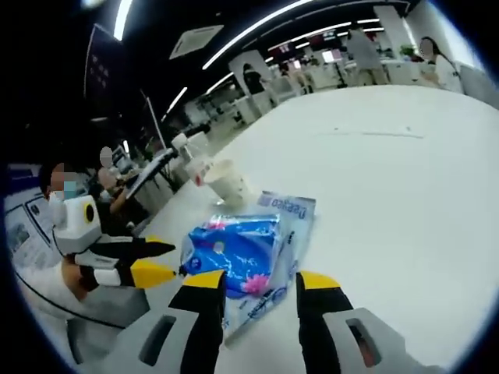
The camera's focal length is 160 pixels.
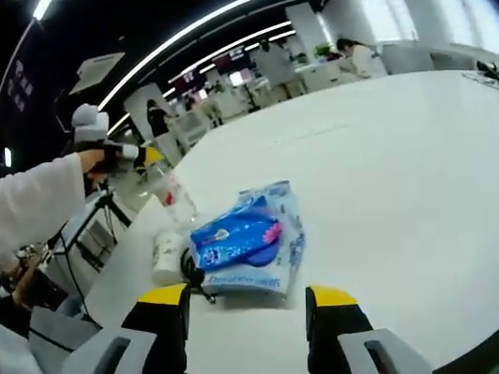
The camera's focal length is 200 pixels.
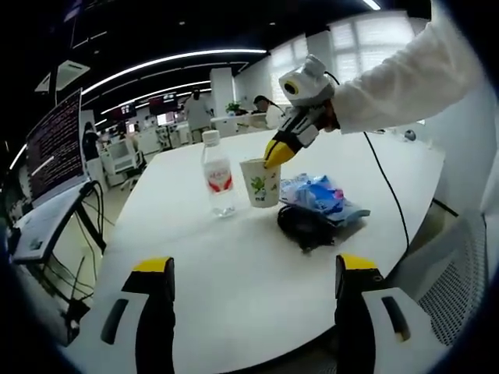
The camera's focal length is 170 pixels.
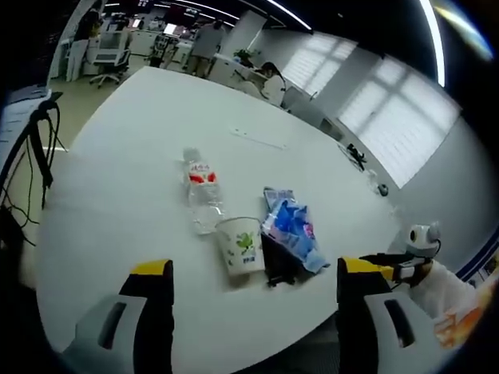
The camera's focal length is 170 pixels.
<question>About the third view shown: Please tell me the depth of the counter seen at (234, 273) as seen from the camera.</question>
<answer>226 millimetres</answer>
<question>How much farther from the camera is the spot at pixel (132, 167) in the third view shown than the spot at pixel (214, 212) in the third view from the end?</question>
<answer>1875 millimetres</answer>
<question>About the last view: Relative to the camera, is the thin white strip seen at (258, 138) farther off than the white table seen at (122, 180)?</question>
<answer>yes</answer>
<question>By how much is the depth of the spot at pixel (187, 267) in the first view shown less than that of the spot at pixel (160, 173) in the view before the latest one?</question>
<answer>449 millimetres</answer>
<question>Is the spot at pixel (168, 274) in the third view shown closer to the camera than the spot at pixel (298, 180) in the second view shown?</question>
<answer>yes</answer>
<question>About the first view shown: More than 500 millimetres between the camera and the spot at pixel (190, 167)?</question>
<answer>no</answer>
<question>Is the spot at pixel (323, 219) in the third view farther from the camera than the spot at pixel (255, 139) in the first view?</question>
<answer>no</answer>
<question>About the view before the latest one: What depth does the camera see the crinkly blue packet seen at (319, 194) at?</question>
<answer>330 millimetres</answer>
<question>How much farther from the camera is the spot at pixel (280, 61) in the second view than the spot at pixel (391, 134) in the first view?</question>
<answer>2247 millimetres</answer>
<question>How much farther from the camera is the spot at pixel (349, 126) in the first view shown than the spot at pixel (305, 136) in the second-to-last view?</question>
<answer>129 millimetres</answer>
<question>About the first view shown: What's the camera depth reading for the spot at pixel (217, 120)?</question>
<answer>4560 millimetres</answer>
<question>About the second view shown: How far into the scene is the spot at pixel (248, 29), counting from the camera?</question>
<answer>4459 millimetres</answer>
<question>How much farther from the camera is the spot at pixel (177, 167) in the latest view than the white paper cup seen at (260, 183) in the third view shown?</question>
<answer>54 millimetres</answer>
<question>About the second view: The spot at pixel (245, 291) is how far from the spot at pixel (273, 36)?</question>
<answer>6296 millimetres</answer>
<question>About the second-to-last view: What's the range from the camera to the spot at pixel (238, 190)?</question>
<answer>451 millimetres</answer>
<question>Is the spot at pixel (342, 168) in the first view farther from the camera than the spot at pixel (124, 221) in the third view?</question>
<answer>no</answer>
